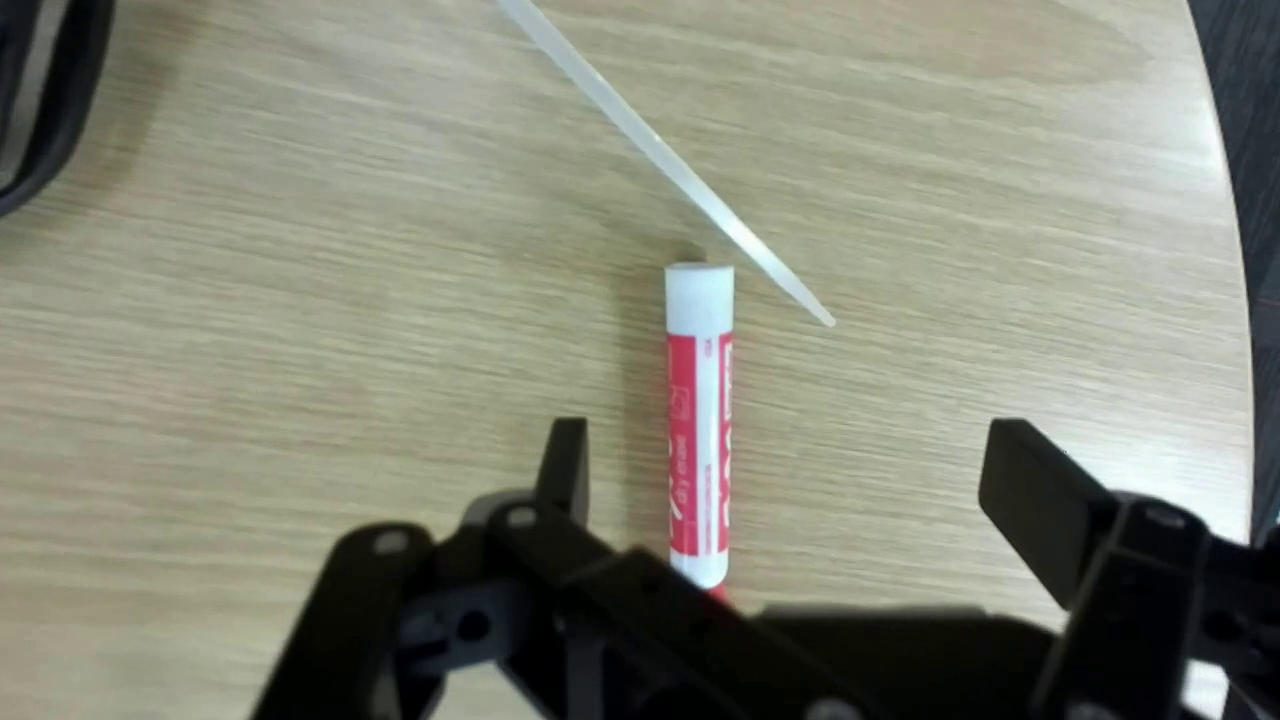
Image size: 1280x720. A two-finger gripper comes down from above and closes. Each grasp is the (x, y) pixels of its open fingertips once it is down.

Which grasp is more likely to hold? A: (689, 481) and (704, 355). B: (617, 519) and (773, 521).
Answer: B

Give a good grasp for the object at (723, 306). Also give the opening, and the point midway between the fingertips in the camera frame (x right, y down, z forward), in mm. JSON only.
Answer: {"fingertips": [[631, 422], [761, 416]], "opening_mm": 38, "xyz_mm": [15, 16, 212]}

